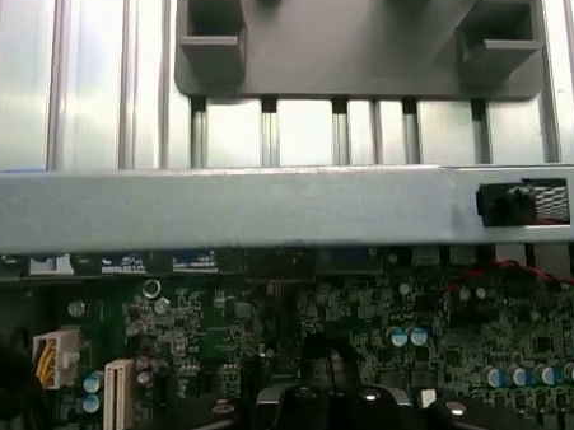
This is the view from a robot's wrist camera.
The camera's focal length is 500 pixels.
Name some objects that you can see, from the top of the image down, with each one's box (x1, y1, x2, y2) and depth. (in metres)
- silver metal bar: [205, 99, 262, 168]; 0.280 m
- silver metal bar: [277, 99, 333, 167]; 0.281 m
- silver metal bar: [417, 101, 476, 165]; 0.284 m
- silver metal bar: [347, 101, 377, 165]; 0.284 m

